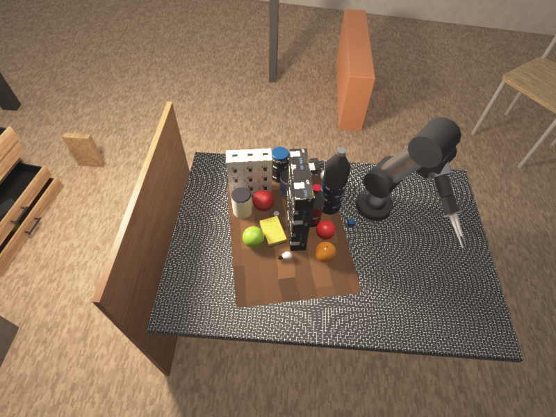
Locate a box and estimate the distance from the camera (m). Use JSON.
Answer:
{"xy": [249, 169], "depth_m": 1.374}

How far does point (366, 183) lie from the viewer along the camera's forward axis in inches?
52.88

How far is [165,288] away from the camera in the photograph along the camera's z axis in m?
1.269

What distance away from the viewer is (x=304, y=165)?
1.189 meters

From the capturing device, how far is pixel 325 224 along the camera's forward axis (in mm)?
1358

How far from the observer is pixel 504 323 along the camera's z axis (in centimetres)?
122.6

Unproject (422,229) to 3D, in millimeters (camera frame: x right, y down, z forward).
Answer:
(556, 81, 1434)

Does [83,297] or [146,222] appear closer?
[146,222]

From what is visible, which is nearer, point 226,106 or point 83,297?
point 83,297

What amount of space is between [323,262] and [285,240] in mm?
160

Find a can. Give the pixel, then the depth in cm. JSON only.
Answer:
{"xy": [241, 202], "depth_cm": 135.5}

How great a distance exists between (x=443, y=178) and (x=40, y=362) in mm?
1869

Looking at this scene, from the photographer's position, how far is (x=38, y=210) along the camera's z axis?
2.099 m

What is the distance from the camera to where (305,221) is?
1211mm

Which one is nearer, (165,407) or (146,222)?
(146,222)

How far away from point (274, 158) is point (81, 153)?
1458 mm

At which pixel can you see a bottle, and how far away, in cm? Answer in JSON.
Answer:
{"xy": [335, 181], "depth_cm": 130.3}

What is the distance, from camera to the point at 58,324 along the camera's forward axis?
1.790 m

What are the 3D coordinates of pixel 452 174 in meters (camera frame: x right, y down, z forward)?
(0.747, -0.145, 1.604)

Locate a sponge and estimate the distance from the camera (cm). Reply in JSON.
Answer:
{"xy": [273, 231], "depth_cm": 138.2}

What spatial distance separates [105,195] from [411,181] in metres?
1.732
